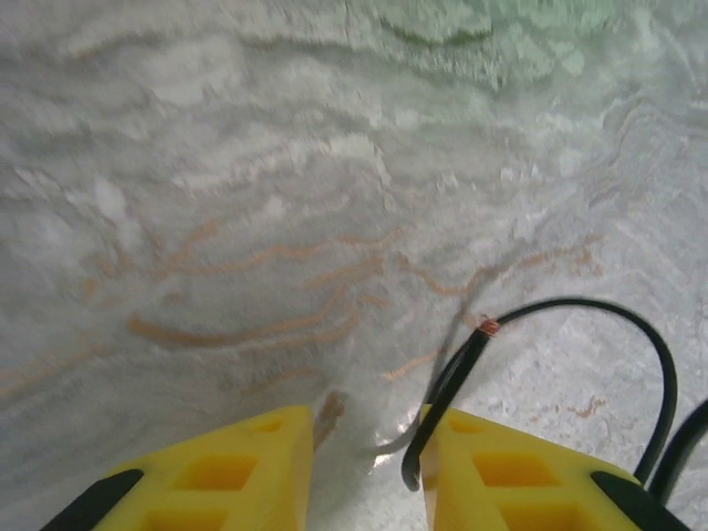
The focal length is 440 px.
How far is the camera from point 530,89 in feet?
0.467

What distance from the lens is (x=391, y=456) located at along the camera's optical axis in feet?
0.366

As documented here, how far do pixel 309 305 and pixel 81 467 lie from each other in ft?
0.189

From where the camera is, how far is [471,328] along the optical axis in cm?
12.4

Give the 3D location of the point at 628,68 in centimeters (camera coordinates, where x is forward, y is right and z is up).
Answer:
(16.2, 10.2, 7.5)

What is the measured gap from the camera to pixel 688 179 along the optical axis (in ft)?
0.552

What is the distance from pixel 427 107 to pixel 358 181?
33mm

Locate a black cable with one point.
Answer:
[459,382]

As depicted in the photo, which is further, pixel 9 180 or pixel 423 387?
pixel 423 387

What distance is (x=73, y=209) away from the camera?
0.298 feet

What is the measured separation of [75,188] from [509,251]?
114 mm

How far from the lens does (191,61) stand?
10.3cm

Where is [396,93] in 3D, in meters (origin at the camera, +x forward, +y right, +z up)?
(0.123, 0.011, 0.049)

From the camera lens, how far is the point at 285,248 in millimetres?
107

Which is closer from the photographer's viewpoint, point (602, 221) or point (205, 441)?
point (205, 441)

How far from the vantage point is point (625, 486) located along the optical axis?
60mm

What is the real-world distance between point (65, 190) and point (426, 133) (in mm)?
91
